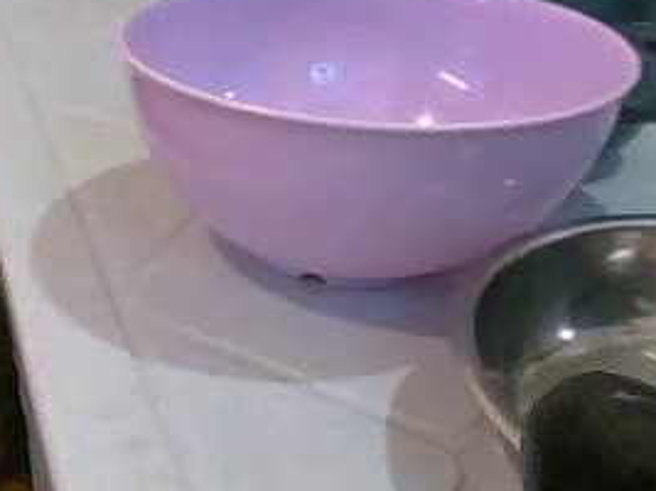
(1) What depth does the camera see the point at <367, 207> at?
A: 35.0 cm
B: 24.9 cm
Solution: B
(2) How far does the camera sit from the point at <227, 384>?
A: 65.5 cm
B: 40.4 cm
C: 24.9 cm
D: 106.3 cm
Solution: C
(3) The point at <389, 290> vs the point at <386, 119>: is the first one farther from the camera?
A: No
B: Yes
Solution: A
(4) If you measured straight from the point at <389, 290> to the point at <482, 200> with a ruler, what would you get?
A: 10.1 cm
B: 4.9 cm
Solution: B
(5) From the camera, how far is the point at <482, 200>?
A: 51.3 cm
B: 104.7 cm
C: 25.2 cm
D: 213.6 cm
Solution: C
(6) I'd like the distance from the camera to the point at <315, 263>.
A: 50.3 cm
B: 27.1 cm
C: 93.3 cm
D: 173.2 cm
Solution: B
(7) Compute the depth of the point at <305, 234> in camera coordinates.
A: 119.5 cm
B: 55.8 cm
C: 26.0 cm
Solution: C
